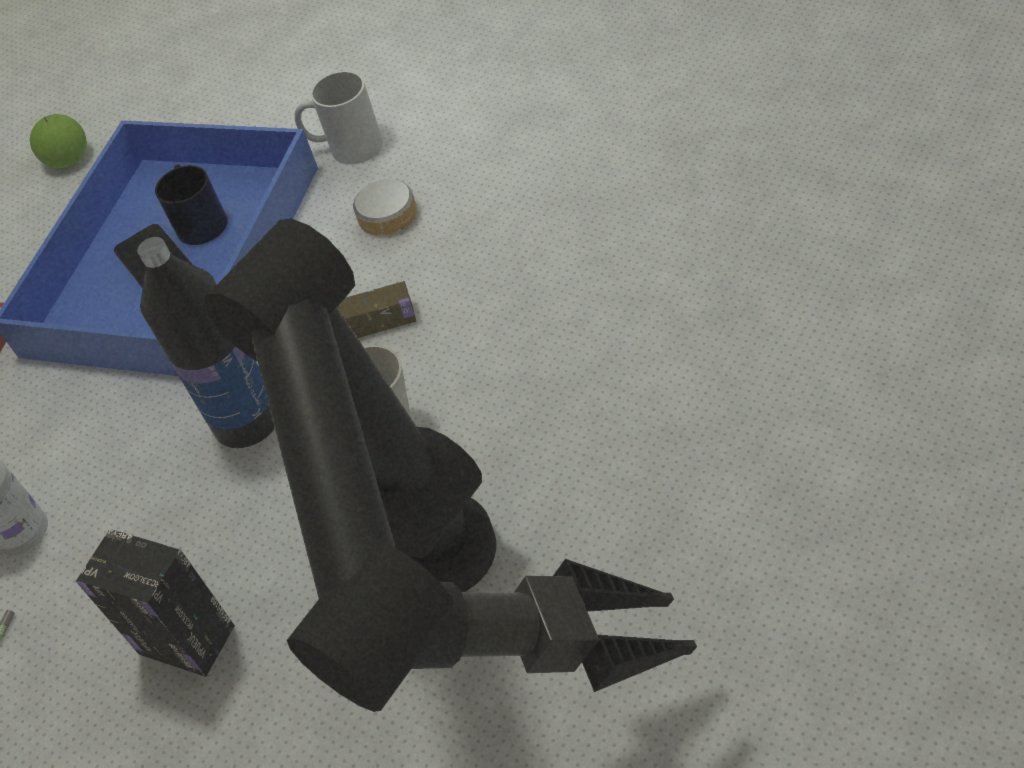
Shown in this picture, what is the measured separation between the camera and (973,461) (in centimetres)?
140.0

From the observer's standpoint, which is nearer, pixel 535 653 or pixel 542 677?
pixel 535 653

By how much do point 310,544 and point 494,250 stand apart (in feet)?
2.47

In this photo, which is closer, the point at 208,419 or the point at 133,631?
the point at 133,631

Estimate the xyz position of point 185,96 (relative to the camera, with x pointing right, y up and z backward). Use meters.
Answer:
(-0.523, 0.460, -2.057)

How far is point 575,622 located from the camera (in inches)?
43.77

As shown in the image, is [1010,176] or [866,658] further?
[1010,176]

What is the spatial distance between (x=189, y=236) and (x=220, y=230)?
4.4 cm

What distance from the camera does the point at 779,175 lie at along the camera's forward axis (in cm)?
172.1

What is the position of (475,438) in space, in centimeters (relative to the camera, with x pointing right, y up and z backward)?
(-4.4, -6.5, -153.4)

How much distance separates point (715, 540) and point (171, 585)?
574 millimetres

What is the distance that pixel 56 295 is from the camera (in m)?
1.80

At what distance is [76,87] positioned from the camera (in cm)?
212.4

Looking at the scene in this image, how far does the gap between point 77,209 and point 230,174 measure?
22.5cm

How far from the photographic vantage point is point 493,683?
4.372 ft

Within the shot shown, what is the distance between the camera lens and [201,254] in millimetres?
1813

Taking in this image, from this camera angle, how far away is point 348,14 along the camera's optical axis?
2.12 m

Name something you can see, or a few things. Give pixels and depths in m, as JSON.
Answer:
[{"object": "mug", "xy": [191, 204], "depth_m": 1.772}, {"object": "bottle", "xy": [202, 348], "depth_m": 1.442}]
